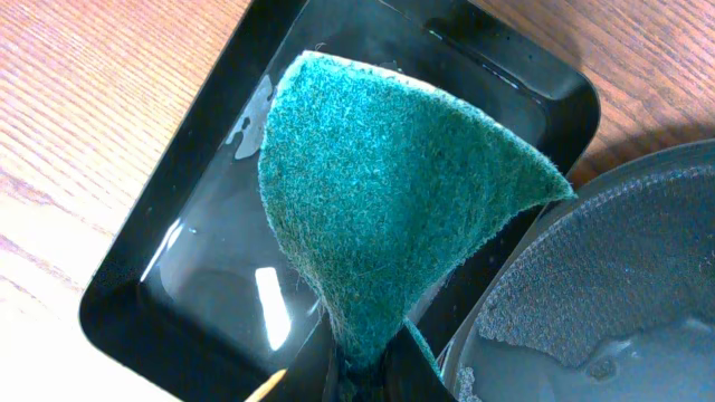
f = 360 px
(1) Depth comparison between the round tray @ x=626, y=257 and the green sponge @ x=390, y=191: which is farther?
Solution: The round tray
(2) How far off is the rectangular black tray @ x=168, y=257 from whoever took this picture?
Solution: 23.9 cm
(3) Is the spot at x=634, y=131 or is the spot at x=230, y=59 the farther one from the camera?
Solution: The spot at x=634, y=131
(4) what is distance of the spot at x=659, y=303 to the camera
Solution: 23.2 cm
(5) How far is the green sponge @ x=390, y=191 from the spot at x=517, y=362?
Solution: 22.5 cm
